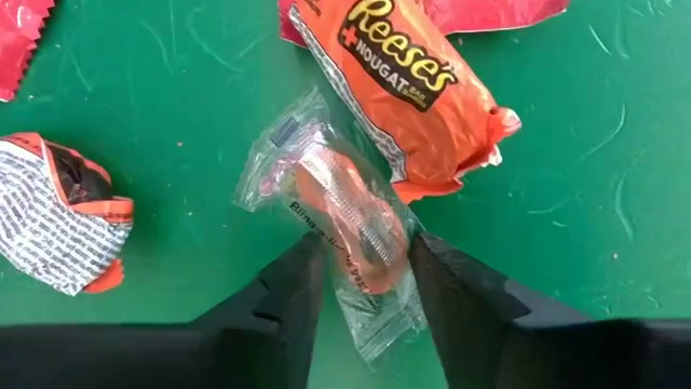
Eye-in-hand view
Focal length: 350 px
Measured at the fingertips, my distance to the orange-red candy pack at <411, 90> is 5.0 centimetres.
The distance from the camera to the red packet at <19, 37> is 12.1 centimetres.
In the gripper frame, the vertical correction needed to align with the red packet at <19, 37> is 6.4 centimetres up.
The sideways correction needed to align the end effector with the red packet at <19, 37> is 12.3 centimetres left.
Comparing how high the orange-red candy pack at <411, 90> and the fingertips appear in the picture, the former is higher.
